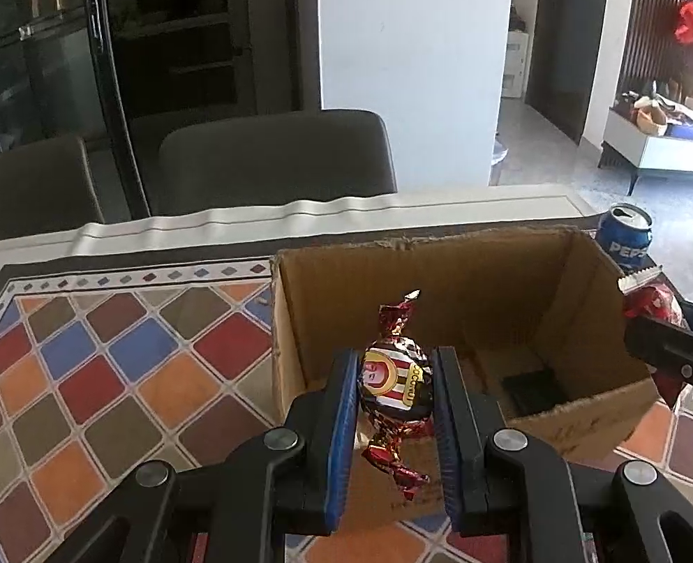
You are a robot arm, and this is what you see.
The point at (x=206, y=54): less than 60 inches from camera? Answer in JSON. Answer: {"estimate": false}
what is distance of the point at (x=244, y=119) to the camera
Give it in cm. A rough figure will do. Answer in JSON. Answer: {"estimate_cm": 61}
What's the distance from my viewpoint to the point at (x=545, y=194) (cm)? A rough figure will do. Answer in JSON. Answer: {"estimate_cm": 63}
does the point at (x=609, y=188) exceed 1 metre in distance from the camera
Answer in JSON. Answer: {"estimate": true}
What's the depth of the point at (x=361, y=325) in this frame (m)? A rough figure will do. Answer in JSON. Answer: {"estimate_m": 0.33}
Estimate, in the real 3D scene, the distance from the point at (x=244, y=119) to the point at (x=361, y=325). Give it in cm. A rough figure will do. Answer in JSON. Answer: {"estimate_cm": 43}
